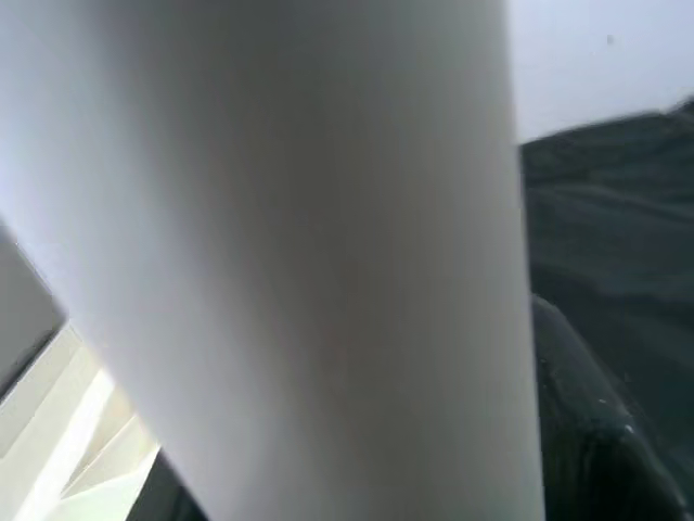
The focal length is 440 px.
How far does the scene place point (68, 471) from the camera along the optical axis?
314 millimetres

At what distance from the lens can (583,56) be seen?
457 millimetres

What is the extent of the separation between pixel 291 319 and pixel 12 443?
42.6 cm

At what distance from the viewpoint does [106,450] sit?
0.32m

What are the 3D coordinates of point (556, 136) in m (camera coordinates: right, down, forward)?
(0.237, -0.135, 0.494)

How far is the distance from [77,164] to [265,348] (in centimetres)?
3.0

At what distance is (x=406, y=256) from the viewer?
0.172ft

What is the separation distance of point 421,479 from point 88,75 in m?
0.07

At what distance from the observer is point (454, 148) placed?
51 millimetres

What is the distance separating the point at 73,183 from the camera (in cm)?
4.8

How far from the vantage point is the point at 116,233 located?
49 millimetres

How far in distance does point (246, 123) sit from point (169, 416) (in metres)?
0.04

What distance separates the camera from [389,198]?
0.05 m

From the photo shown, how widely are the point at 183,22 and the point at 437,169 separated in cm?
3.0

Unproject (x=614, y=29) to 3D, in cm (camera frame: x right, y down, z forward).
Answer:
(27.3, -23.1, 44.6)

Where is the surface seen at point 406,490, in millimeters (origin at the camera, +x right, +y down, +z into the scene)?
(9, 35, 65)

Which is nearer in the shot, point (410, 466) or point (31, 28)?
point (31, 28)

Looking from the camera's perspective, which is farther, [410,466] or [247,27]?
[410,466]

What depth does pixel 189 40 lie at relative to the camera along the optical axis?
0.04m
